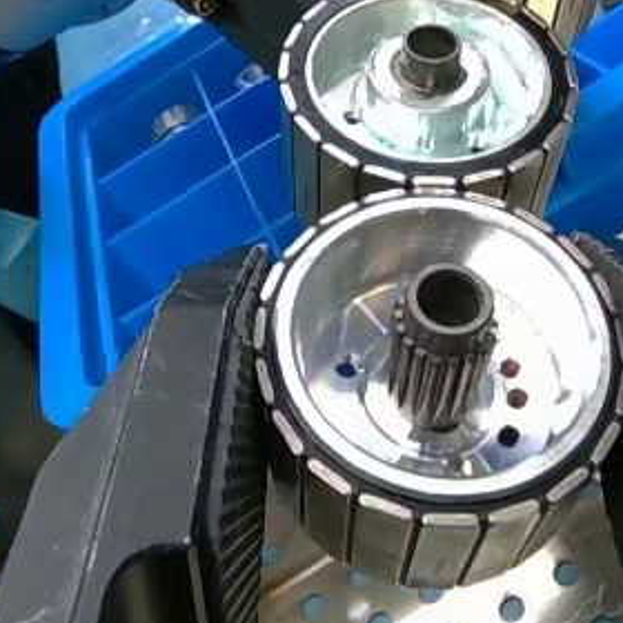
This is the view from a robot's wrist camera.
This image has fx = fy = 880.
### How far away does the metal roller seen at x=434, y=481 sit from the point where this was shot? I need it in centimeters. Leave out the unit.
7.7

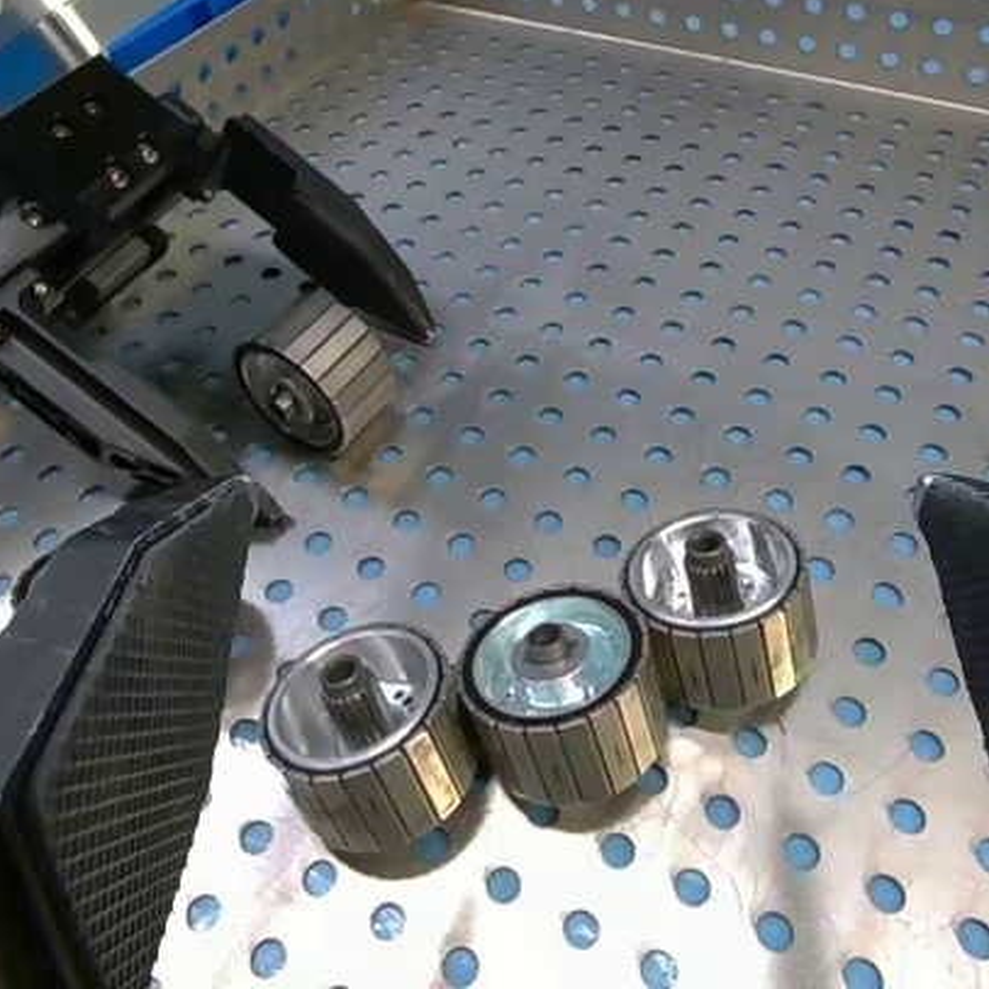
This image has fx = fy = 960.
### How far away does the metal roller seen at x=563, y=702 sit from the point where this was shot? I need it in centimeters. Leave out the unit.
16.9

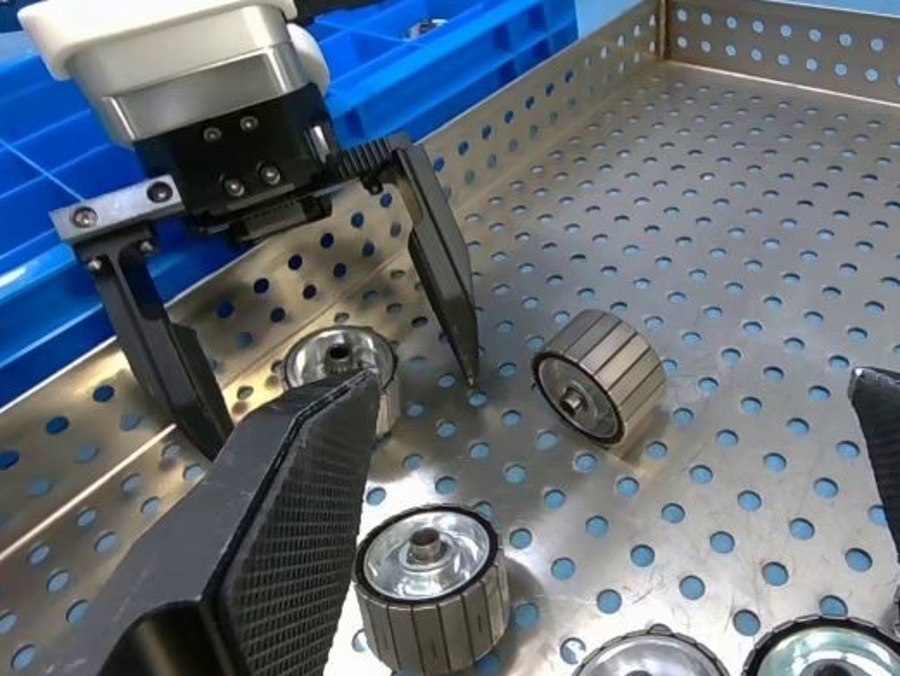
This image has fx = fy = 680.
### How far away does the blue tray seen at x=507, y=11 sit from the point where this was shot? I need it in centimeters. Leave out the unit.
33.7

